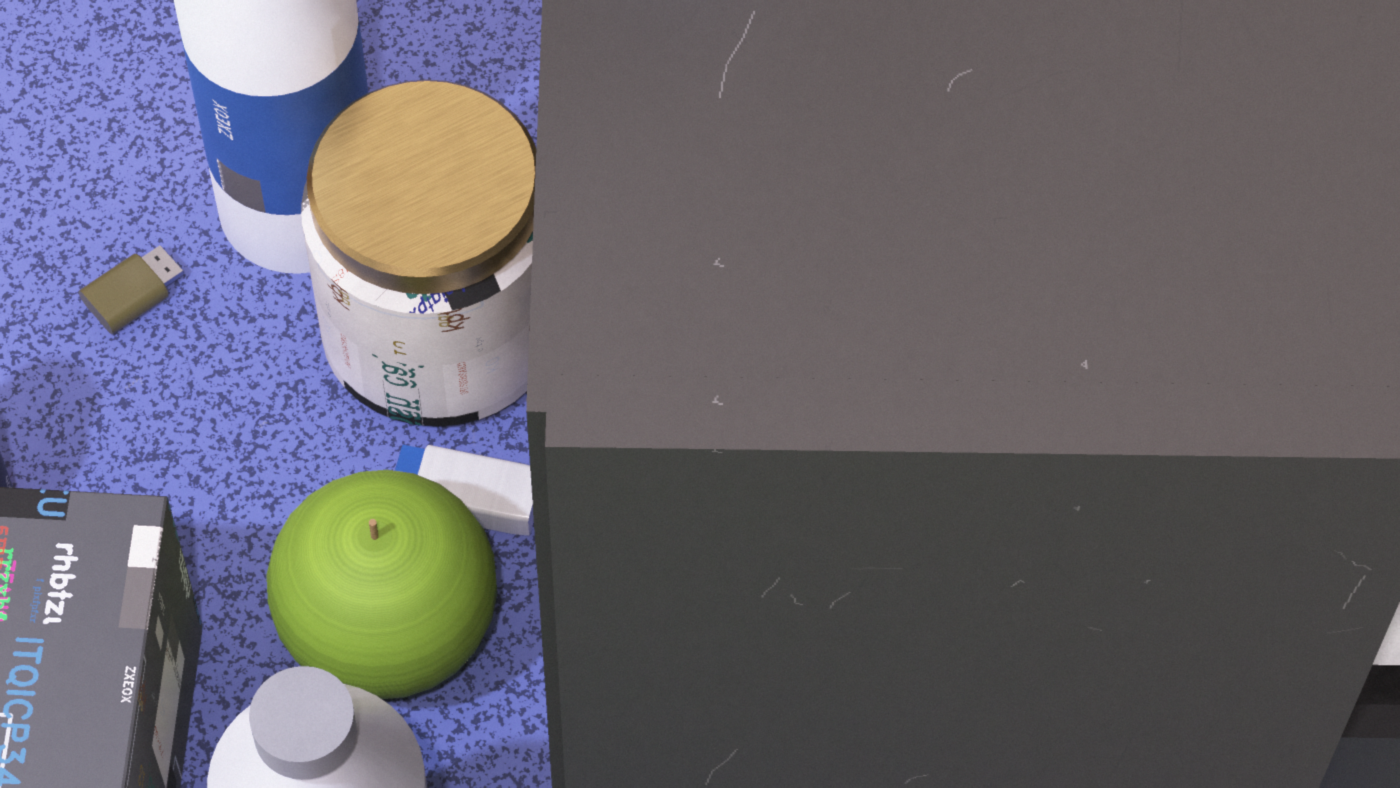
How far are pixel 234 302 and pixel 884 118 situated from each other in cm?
65.4

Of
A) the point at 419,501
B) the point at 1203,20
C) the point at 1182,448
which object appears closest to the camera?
the point at 1182,448

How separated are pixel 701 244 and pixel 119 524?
1.700ft

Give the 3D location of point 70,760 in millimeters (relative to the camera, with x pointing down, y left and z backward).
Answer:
(112, 192, -1054)

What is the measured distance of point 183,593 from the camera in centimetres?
114.0

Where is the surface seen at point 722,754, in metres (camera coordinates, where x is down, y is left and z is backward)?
(0.074, -0.005, -0.709)

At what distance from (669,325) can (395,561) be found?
52.9 centimetres

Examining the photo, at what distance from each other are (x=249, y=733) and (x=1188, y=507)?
0.47m

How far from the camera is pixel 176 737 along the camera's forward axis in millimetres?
1142

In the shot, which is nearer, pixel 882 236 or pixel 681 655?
pixel 882 236

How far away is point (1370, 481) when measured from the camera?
601 mm

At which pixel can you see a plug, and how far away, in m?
[478, 484], 1.197 m

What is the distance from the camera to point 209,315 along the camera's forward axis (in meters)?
1.25

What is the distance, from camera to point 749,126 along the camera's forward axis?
626mm

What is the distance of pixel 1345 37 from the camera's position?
63.7 cm

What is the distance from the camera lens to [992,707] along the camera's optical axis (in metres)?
0.69

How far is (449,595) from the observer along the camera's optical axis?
112.6 centimetres

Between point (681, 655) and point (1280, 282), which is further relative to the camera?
point (681, 655)
